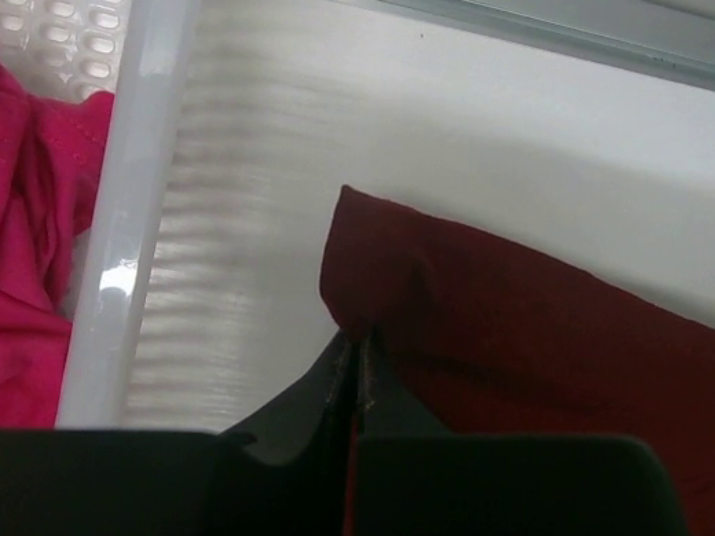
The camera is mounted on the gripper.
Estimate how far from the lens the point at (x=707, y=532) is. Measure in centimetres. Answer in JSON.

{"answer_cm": 23.5}

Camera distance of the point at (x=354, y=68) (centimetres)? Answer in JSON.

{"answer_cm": 22.5}

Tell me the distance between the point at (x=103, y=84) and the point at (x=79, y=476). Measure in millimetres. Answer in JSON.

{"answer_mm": 215}

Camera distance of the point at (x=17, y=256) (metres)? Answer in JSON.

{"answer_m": 0.178}

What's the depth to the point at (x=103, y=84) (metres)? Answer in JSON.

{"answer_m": 0.213}

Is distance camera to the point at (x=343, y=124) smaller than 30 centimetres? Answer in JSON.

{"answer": true}

